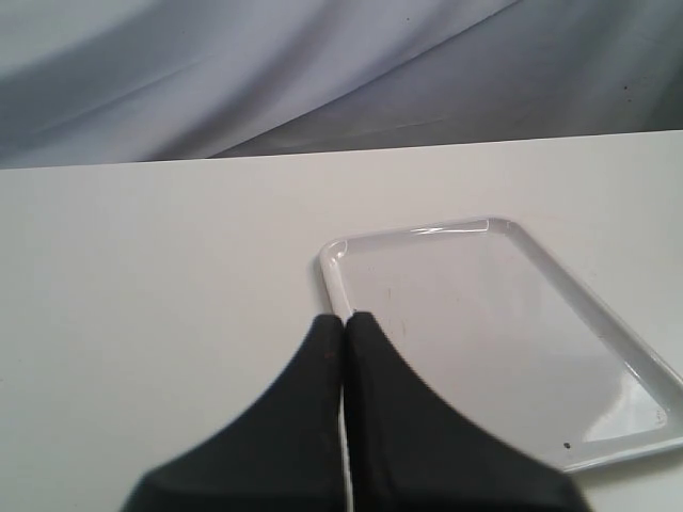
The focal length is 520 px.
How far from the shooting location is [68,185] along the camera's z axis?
612 mm

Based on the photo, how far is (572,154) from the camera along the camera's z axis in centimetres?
64.0

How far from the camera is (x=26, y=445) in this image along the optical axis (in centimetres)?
31.7

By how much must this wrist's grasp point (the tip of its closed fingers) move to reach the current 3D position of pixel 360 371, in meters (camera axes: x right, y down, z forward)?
(0.002, -0.008, -0.028)

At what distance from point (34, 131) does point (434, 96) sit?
57.6 cm

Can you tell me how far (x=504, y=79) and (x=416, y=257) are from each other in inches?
18.59

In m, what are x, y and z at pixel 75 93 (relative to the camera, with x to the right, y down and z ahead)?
(-0.352, -0.185, 0.707)

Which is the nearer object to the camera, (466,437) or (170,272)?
(466,437)

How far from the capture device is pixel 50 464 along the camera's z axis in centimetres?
30.6

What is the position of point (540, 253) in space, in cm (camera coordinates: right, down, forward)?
(17.2, 1.8, 45.3)

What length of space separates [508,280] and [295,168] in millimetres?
303

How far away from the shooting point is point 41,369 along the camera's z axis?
367 mm

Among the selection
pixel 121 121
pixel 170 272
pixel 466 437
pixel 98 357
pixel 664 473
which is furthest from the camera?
pixel 121 121

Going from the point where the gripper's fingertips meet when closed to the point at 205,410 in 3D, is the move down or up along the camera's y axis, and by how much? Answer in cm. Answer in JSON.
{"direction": "down", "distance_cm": 8.0}

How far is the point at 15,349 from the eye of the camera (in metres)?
0.386

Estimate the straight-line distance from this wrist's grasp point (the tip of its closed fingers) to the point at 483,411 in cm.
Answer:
23.4

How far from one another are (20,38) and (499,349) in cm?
66.8

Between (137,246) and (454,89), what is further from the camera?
(454,89)

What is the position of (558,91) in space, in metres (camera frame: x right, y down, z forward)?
(0.341, -0.220, 0.825)

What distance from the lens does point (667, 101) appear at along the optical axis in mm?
838

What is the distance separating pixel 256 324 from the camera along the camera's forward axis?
395mm

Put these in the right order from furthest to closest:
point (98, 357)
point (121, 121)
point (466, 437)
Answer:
point (121, 121) > point (98, 357) > point (466, 437)

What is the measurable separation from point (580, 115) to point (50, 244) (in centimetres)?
77.1

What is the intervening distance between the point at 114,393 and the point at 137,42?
50.4 centimetres

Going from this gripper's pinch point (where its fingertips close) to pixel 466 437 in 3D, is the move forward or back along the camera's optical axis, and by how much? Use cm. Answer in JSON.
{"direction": "back", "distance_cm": 5.2}

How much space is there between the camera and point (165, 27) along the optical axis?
68.6 centimetres
